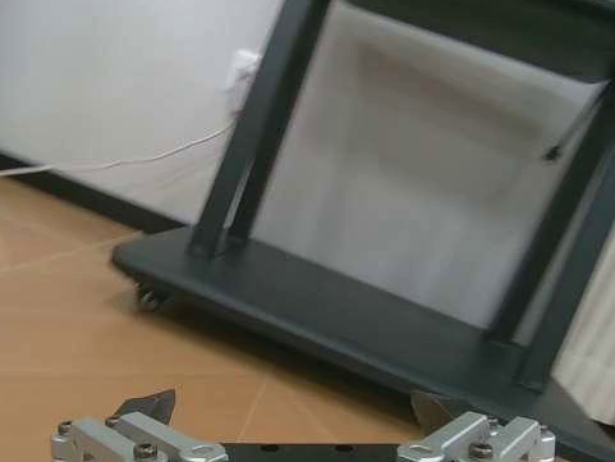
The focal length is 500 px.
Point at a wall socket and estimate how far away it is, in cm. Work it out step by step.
Pixel: (243, 56)
Edge pixels: (229, 110), (249, 52)
Span in the image = sqrt((249 - 229)^2 + (110 - 52)^2) = 61 px
Physical span: about 10.8 cm
Depth = focal length * physical span / span in the image = 500 * 10.8 / 61 = 88.5 cm
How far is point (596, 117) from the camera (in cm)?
73.1
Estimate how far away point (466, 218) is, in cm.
89.1
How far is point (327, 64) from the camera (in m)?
0.880
